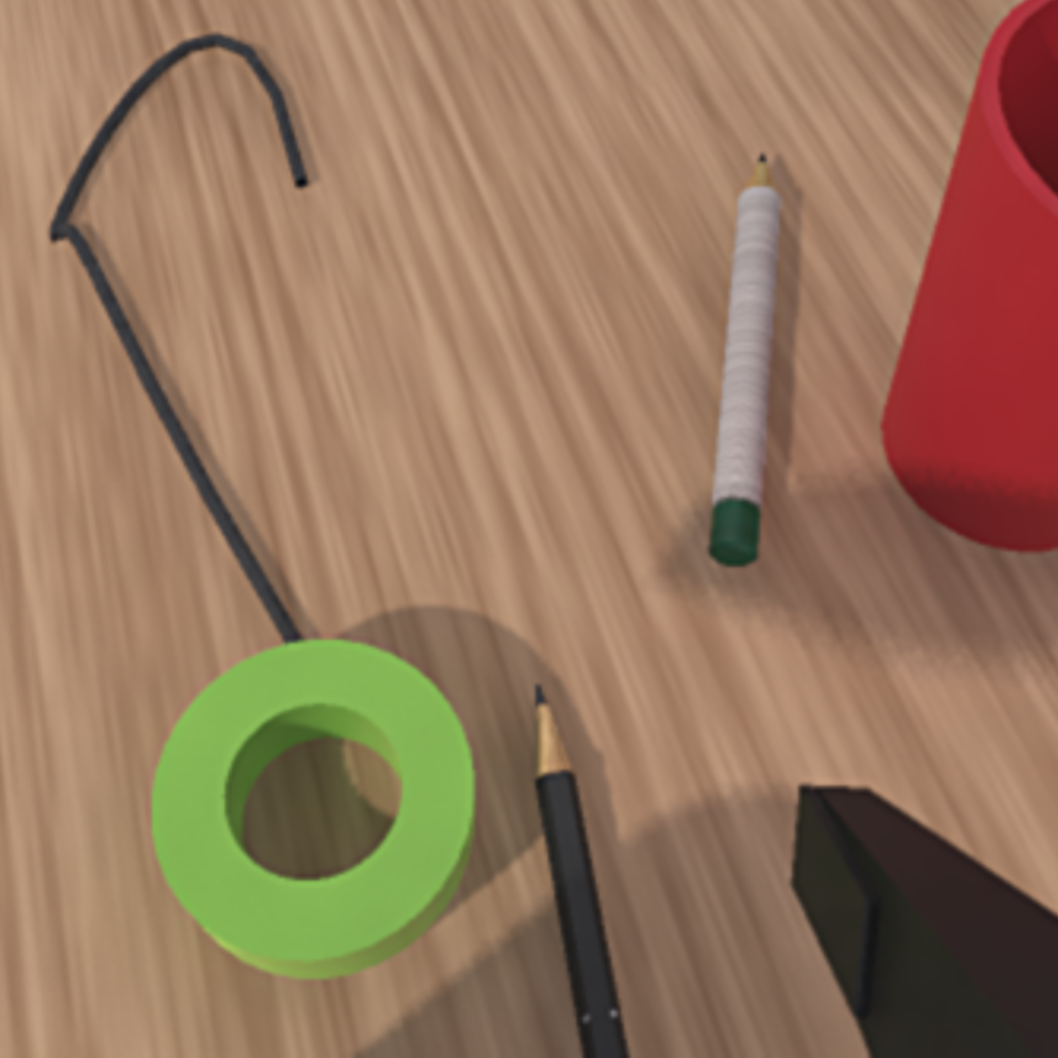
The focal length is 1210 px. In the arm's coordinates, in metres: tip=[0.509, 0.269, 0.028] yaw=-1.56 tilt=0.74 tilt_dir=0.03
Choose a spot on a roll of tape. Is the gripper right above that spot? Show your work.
Roll of tape: at (274, 723)
Spot straight below the gripper: (413, 971)
Gap right in the image ≈ -0.028 m
Gap up in the image ≈ 0.040 m
Image right, in the arm's axes = (cos(yaw), sin(yaw)) = (cos(-1.56), sin(-1.56)) = (0.011, -1.000)
Image up, in the arm's axes = (-sin(yaw), cos(yaw)) = (1.000, 0.011)
Move = gap right × image right + gap up × image up = -0.028 × (0.011, -1.000) + 0.040 × (1.000, 0.011) = (0.040, 0.028) m
New position = tip + move = (0.509, 0.269) + (0.040, 0.028) = (0.549, 0.297) m
Distance to move = √(0.040² + 0.028²) = 0.049 m
Lined up (within 0.02 m)? 0.049 ≥ 0.02, so no
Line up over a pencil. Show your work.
Pencil: at (578, 894)
Spot straight below the gripper: (413, 971)
Gap right in the image ≈ 0.030 m
Gap up in the image ≈ 0.013 m
Image right, in the arm's axes = (cos(yaw), sin(yaw)) = (cos(-1.56), sin(-1.56)) = (0.011, -1.000)
Image up, in the arm's axes = (-sin(yaw), cos(yaw)) = (1.000, 0.011)
Move = gap right × image right + gap up × image up = 0.030 × (0.011, -1.000) + 0.013 × (1.000, 0.011) = (0.013, -0.030) m
New position = tip + move = (0.509, 0.269) + (0.013, -0.030) = (0.522, 0.239) m
Distance to move = √(0.013² + (-0.030)²) = 0.033 m
Lined up before moving (within 0.02 m)? 0.033 ≥ 0.02, so no
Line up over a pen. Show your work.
Pen: at (745, 378)
Spot straight below the gripper: (413, 971)
Gap right in the image ≈ 0.070 m
Gap up in the image ≈ 0.126 m
Image right, in the arm's axes = (cos(yaw), sin(yaw)) = (cos(-1.56), sin(-1.56)) = (0.011, -1.000)
Image up, in the arm's axes = (-sin(yaw), cos(yaw)) = (1.000, 0.011)
Move = gap right × image right + gap up × image up = 0.070 × (0.011, -1.000) + 0.126 × (1.000, 0.011) = (0.127, -0.069) m
New position = tip + move = (0.509, 0.269) + (0.127, -0.069) = (0.636, 0.200) m
Distance to move = √(0.127² + (-0.069)²) = 0.145 m
Lined up before moving (within 0.02 m)? 0.145 ≥ 0.02, so no
